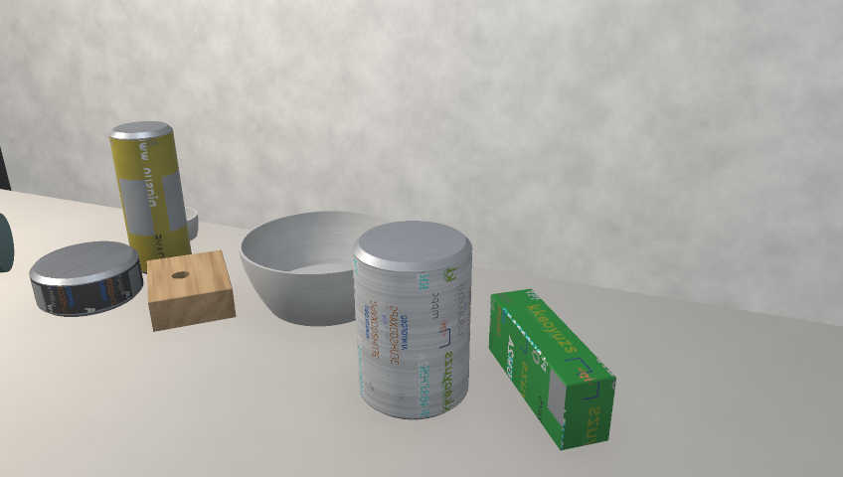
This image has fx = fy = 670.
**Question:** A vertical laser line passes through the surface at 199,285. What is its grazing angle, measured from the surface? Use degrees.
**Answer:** 90°

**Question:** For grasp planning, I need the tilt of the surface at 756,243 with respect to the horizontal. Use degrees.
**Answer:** 90°

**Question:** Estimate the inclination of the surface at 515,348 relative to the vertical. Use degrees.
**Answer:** 0°

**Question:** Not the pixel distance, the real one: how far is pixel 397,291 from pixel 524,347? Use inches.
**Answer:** 4.0 inches

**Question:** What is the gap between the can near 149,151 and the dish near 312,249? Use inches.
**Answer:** 3.3 inches

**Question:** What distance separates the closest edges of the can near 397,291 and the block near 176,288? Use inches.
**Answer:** 5.5 inches

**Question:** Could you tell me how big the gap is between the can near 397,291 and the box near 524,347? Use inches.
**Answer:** 1.2 inches

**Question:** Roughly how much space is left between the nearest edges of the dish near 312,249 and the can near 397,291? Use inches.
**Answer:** 1.9 inches

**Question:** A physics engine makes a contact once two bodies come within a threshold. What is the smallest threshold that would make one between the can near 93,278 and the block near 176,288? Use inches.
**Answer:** 0.2 inches

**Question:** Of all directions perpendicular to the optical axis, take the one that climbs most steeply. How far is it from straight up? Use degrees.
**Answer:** 23°

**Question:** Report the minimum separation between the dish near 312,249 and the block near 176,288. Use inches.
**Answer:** 0.6 inches

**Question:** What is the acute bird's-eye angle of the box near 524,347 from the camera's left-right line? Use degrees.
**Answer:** 74°

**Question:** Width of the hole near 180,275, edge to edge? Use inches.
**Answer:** 0.6 inches

